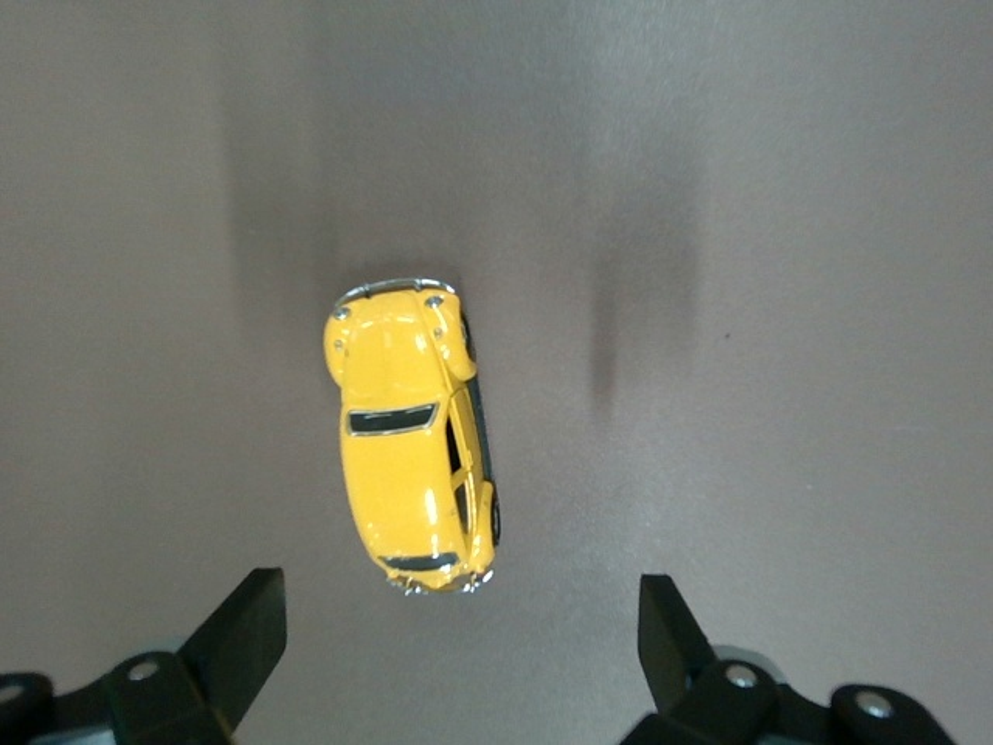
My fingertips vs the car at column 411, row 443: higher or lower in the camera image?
lower

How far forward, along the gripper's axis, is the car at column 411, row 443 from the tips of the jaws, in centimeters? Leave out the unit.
2.5

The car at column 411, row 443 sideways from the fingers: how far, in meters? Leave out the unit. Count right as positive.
-0.017

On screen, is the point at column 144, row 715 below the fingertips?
yes

